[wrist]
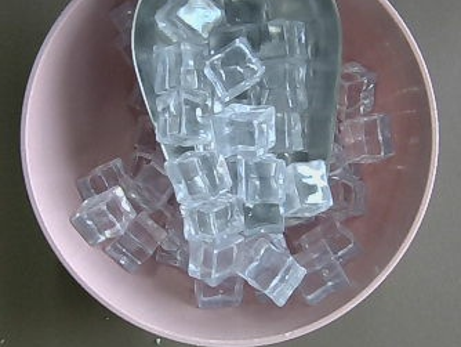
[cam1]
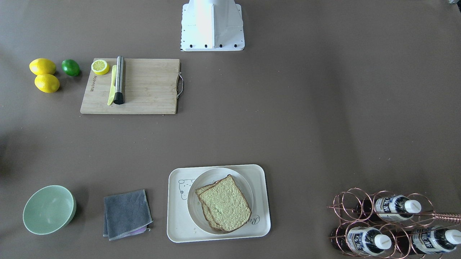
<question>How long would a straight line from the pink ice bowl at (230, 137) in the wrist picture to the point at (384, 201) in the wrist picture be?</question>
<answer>That's roughly 3.7 inches.</answer>
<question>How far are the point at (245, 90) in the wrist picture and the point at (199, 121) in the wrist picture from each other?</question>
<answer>Best guess: 1.0 inches.</answer>
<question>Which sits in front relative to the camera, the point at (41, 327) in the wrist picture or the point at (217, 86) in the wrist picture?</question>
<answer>the point at (217, 86) in the wrist picture</answer>
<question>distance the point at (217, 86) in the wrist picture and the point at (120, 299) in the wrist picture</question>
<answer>I'd say 4.5 inches.</answer>
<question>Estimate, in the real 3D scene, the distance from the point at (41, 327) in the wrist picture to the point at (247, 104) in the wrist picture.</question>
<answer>Straight line: 8.0 inches.</answer>
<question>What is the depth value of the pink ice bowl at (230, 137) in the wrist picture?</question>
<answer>Looks like 12.0 inches.</answer>
